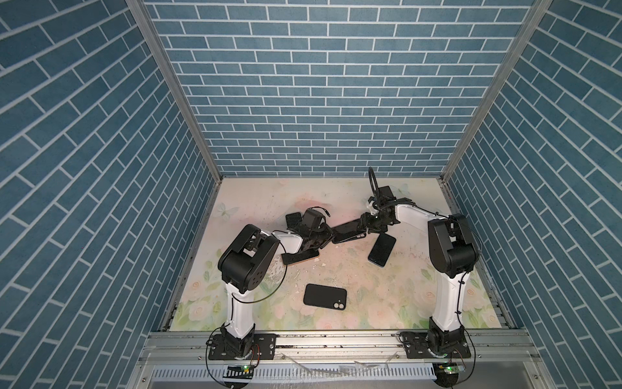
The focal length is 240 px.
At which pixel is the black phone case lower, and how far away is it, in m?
(316, 295), 0.854 m
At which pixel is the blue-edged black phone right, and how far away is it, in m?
(378, 255), 0.967 m
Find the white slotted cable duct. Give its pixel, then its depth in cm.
(157, 373), 71.2 cm
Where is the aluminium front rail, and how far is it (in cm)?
(153, 347), 75.7 cm
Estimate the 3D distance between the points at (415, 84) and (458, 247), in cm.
64.9
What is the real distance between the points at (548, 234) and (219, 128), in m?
1.243
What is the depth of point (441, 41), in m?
0.793
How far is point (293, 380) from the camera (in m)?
0.700
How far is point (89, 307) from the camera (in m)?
0.571
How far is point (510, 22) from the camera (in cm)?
75.8
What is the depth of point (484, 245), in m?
0.989
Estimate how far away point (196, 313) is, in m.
0.823
